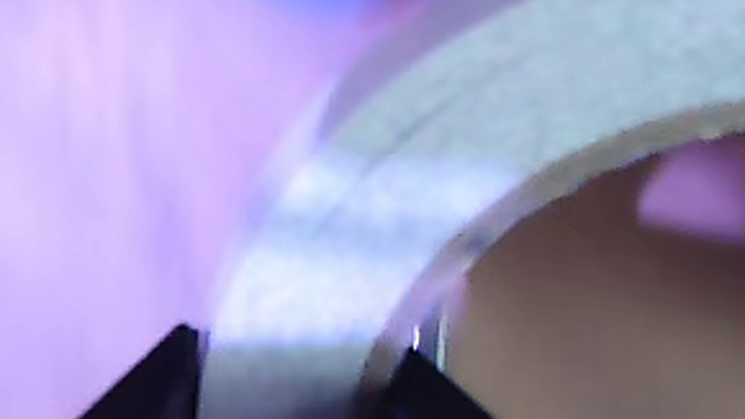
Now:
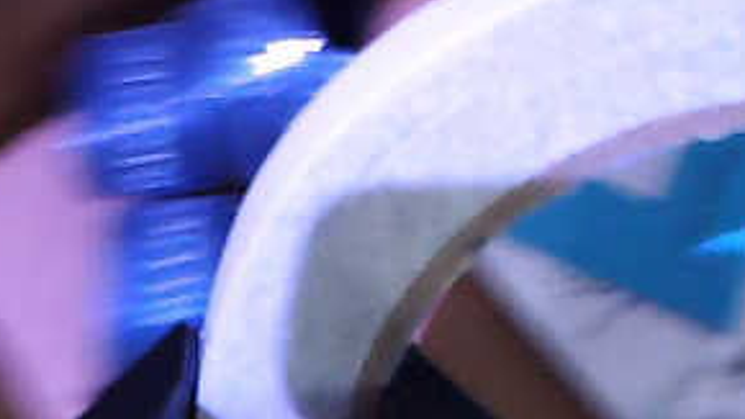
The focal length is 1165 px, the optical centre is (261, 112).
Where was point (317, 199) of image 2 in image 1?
moved
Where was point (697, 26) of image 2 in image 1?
moved
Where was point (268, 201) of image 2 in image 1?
moved
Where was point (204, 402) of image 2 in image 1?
moved
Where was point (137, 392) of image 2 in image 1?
on the gripper
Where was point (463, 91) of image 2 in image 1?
moved
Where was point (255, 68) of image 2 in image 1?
out of view
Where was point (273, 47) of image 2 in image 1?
out of view
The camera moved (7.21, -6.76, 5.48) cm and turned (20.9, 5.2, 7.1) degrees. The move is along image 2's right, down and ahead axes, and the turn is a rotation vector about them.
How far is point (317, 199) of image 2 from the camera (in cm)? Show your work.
In image 1: it moved, so can't triangulate
Estimated depth: about 11.8 cm
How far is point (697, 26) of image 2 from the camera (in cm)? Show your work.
In image 1: it moved, so can't triangulate
Estimated depth: about 10.8 cm
